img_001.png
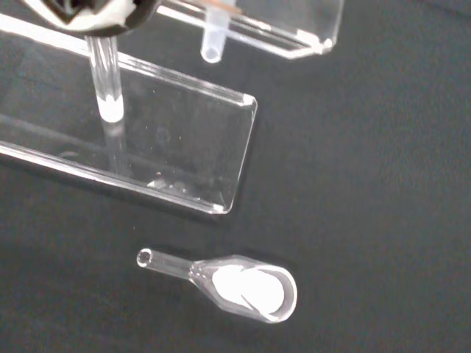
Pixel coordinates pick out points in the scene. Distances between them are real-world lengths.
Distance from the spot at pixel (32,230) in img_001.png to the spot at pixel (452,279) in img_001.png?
Approximately 30.1 cm.

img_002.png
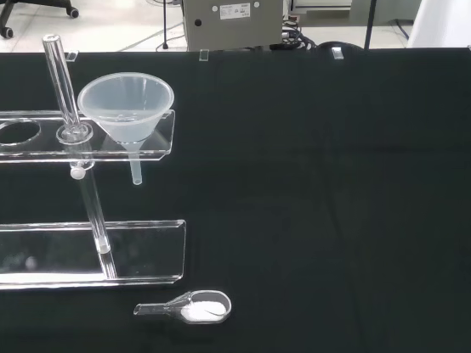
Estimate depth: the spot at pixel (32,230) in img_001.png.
Approximately 29.1 cm.

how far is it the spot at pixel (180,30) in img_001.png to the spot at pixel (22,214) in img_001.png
Approximately 18.4 cm.

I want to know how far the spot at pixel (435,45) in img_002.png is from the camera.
Approximately 157.6 cm.

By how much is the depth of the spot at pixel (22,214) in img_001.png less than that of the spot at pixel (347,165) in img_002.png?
48.9 cm.

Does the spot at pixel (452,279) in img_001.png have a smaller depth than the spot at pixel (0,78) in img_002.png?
Yes.

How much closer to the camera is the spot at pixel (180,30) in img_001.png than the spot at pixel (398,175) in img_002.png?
40.5 cm.

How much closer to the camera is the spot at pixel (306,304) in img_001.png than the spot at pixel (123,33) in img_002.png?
225.5 cm.

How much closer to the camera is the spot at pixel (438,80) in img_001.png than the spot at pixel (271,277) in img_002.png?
22.1 cm.

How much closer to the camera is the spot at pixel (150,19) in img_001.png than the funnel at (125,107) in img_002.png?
17.8 cm.

